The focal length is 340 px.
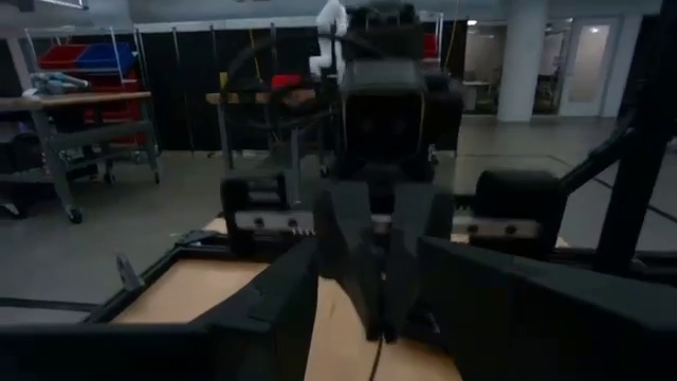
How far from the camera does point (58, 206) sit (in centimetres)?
304.9

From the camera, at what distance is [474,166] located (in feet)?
11.553

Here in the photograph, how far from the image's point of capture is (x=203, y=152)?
474.0 centimetres

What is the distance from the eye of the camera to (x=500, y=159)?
12.418ft

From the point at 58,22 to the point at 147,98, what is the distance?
2.297 m

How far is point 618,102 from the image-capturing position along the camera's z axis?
5049mm

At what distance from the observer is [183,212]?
287.5 cm

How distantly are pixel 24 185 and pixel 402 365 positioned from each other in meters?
3.847

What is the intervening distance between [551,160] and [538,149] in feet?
1.339

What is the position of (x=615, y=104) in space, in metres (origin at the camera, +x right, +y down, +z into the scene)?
(4.100, -1.334, 5.060)

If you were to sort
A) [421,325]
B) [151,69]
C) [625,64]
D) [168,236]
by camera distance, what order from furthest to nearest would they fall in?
1. [625,64]
2. [151,69]
3. [168,236]
4. [421,325]

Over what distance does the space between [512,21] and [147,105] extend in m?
4.746

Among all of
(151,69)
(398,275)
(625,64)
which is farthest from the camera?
(625,64)

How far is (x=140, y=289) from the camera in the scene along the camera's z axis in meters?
0.509

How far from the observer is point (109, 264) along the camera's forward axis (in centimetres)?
213.5

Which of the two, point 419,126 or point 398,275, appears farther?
point 419,126

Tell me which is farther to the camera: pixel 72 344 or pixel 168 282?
pixel 168 282

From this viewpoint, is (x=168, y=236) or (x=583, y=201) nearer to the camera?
(x=168, y=236)

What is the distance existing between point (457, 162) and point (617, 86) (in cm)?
332.9

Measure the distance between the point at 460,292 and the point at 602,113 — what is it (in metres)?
6.527

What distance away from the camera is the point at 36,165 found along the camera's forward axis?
2.975m

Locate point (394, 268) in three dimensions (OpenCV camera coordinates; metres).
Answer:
(0.021, 0.030, 0.137)

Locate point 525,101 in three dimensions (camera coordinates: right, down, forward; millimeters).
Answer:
(2706, -1356, 4989)
